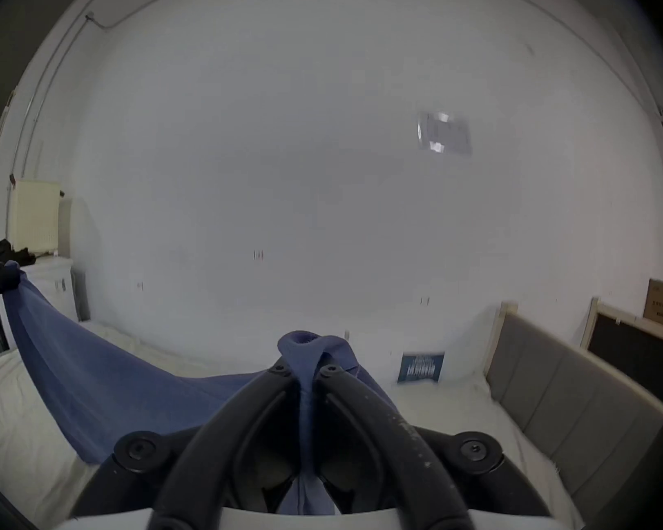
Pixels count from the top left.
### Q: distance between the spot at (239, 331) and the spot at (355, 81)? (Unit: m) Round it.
1.09

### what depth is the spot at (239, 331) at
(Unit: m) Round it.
0.85

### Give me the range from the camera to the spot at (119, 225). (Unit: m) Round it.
0.83

